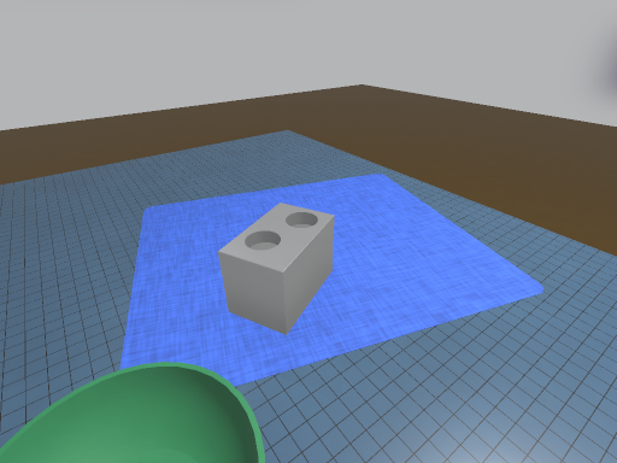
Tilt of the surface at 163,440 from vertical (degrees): 55
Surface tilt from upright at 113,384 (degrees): 15
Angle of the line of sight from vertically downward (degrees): 58
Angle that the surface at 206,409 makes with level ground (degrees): 55
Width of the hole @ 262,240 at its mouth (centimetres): 2.8
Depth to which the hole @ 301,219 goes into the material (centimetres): 1.3
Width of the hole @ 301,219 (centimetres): 2.8
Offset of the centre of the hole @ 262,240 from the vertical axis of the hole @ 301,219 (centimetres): 4.4
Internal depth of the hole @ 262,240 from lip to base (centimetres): 1.1
